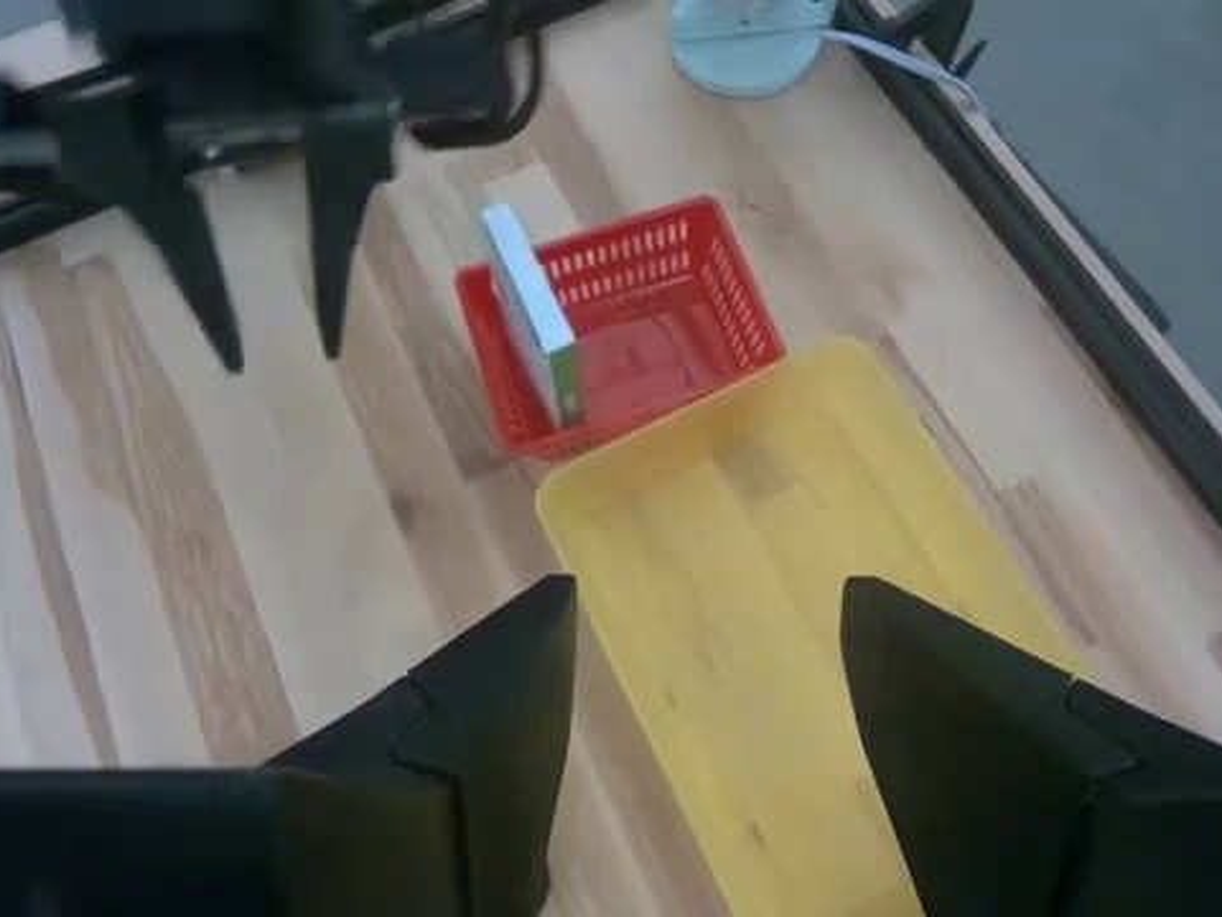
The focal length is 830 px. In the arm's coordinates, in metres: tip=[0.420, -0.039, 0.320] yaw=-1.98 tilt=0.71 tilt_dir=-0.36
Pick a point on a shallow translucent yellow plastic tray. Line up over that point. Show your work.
Shallow translucent yellow plastic tray: at (780, 492)
Going straight down, the gripper lands at: (678, 724)
Error right in the image ~ 0.058 m
Error up in the image ~ 0.123 m
Image right, in the arm's axes = (cos(yaw), sin(yaw)) = (cos(-1.98), sin(-1.98)) = (-0.398, -0.917)
Image up, in the arm's axes = (-sin(yaw), cos(yaw)) = (0.917, -0.398)
Move = error right * image right + error up * image up = 0.058 * (-0.398, -0.917) + 0.123 * (0.917, -0.398) = (0.090, -0.102) m
New position = tip + move = (0.420, -0.039) + (0.090, -0.102) = (0.510, -0.141) m
Distance to move = sqrt(0.090**2 + (-0.102)**2) = 0.136 m
Lined up already (within 0.02 m)? 0.136 >= 0.02, so no
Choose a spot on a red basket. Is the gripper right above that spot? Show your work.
Red basket: at (650, 278)
Going straight down, the gripper lands at: (678, 724)
Error right in the image ~ -0.015 m
Error up in the image ~ 0.255 m
Image right, in the arm's axes = (cos(yaw), sin(yaw)) = (cos(-1.98), sin(-1.98)) = (-0.398, -0.917)
Image up, in the arm's axes = (-sin(yaw), cos(yaw)) = (0.917, -0.398)
Move = error right * image right + error up * image up = -0.015 * (-0.398, -0.917) + 0.255 * (0.917, -0.398) = (0.240, -0.088) m
New position = tip + move = (0.420, -0.039) + (0.240, -0.088) = (0.660, -0.127) m
Distance to move = sqrt(0.240**2 + (-0.088)**2) = 0.256 m
Lined up (within 0.02 m)? 0.256 >= 0.02, so no
